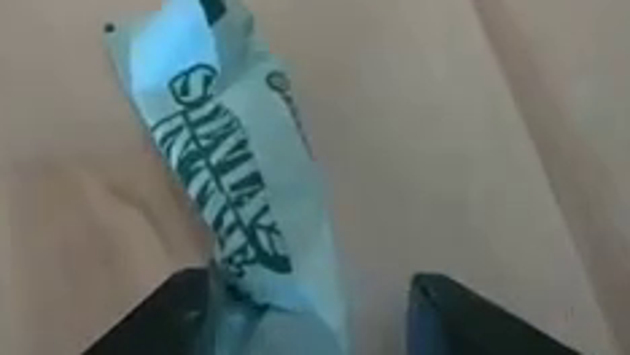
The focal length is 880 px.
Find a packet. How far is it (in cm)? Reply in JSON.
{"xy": [240, 192], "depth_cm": 10.4}
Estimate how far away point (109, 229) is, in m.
0.11
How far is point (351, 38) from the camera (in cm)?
12.5
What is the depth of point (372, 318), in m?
0.11
